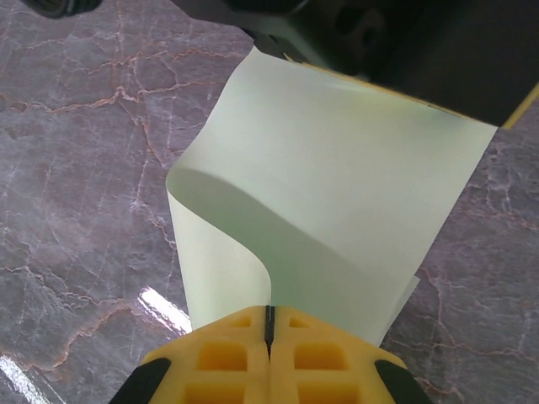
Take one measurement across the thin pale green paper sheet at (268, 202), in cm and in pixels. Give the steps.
Real span ≈ 10.1 cm
Edge pixels: (170, 171), (425, 253)
Span in the image = √((425 − 170)² + (253 − 171)²) = 268 px
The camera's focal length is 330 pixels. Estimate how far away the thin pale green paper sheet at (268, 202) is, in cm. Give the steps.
Depth = focal length × real span ÷ span in the image = 330 × 10.1 ÷ 268 = 12.4 cm
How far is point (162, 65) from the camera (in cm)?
14.6
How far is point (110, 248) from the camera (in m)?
0.139
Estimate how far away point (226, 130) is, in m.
0.133
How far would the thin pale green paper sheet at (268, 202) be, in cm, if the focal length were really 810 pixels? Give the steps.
Depth = focal length × real span ÷ span in the image = 810 × 10.1 ÷ 268 = 30.5 cm
